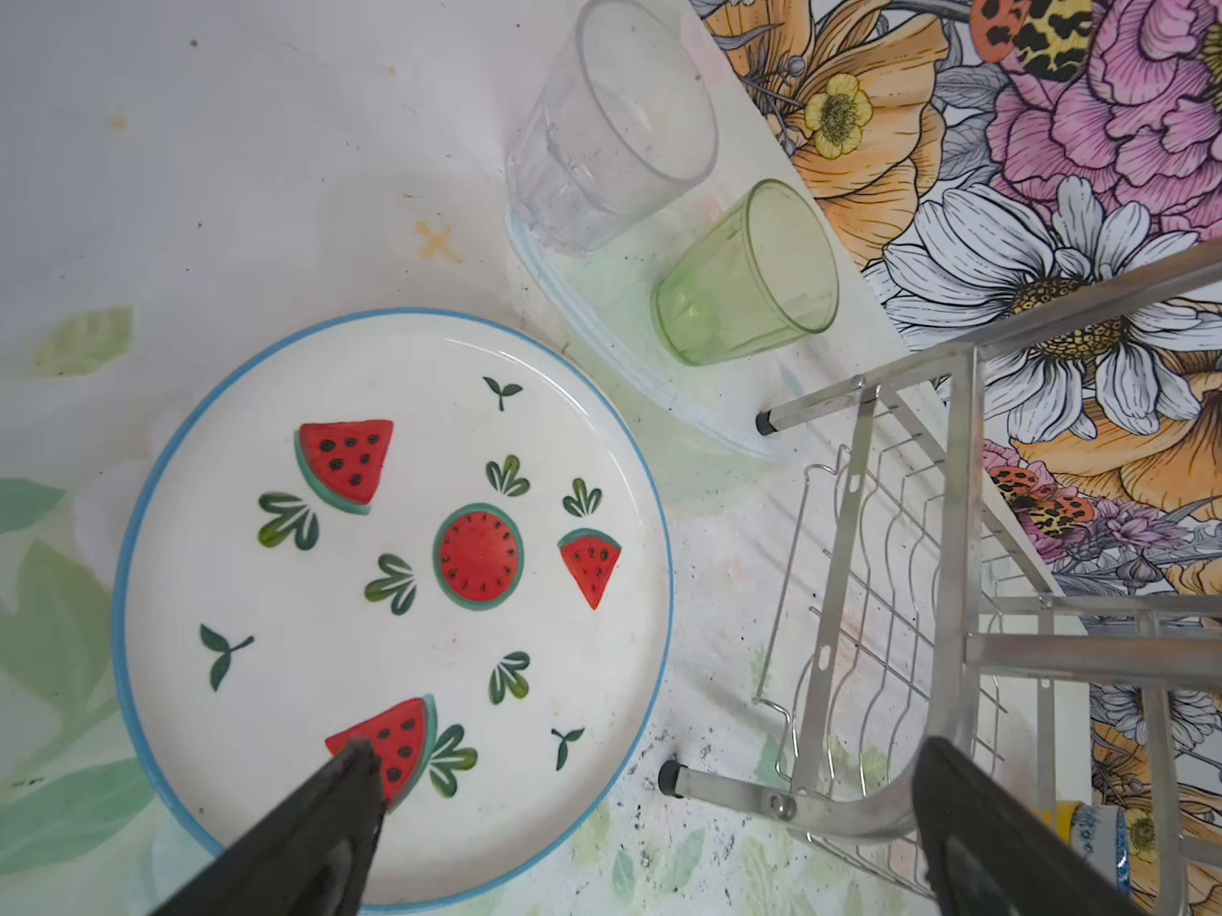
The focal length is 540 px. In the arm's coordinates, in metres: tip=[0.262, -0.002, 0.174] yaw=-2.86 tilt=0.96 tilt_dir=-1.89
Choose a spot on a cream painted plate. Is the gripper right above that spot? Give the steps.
Cream painted plate: pixel (328, 601)
Spot straight below the gripper: (405, 702)
Error right in the picture ≈ -0.030 m
Error up in the picture ≈ 0.034 m
Picture right, in the arm's axes = (cos(yaw), sin(yaw)) = (cos(-2.86), sin(-2.86)) = (-0.961, -0.278)
Picture up, in the arm's axes = (-sin(yaw), cos(yaw)) = (0.278, -0.961)
Move = error right × picture right + error up × picture up = -0.030 × (-0.961, -0.278) + 0.034 × (0.278, -0.961) = (0.038, -0.024) m
Target = tip + move = (0.262, -0.002) + (0.038, -0.024) = (0.300, -0.026) m
Length of the move = √(0.038² + (-0.024)²) = 0.045 m
Lined up (within 0.02 m)? 0.045 ≥ 0.02, so no
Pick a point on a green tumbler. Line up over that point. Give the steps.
Green tumbler: pixel (747, 293)
Spot straight below the gripper: (405, 702)
Error right in the picture ≈ 0.133 m
Error up in the picture ≈ 0.181 m
Picture right, in the arm's axes = (cos(yaw), sin(yaw)) = (cos(-2.86), sin(-2.86)) = (-0.961, -0.278)
Picture up, in the arm's axes = (-sin(yaw), cos(yaw)) = (0.278, -0.961)
Move = error right × picture right + error up × picture up = 0.133 × (-0.961, -0.278) + 0.181 × (0.278, -0.961) = (-0.077, -0.211) m
Target = tip + move = (0.262, -0.002) + (-0.077, -0.211) = (0.185, -0.213) m
Length of the move = √((-0.077)² + (-0.211)²) = 0.225 m
Lined up already (within 0.02 m)? 0.225 ≥ 0.02, so no
